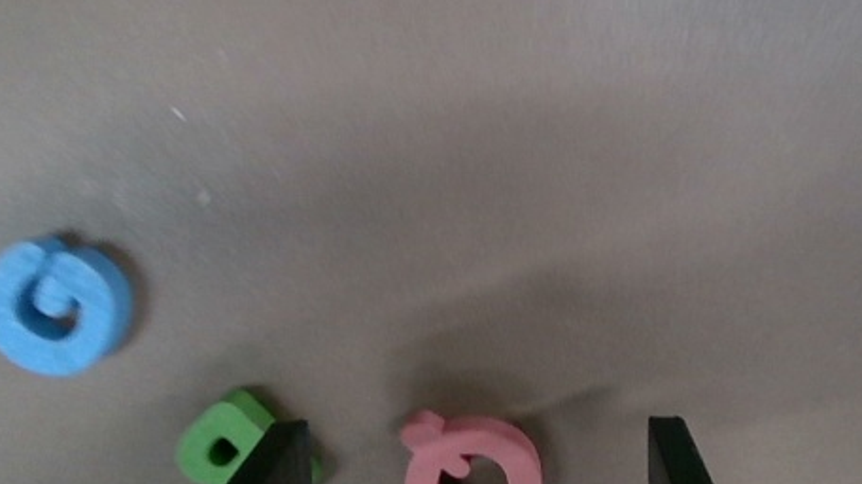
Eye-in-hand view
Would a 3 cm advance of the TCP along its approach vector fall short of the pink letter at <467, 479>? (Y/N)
N.
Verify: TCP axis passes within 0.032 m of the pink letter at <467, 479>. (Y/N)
Y.
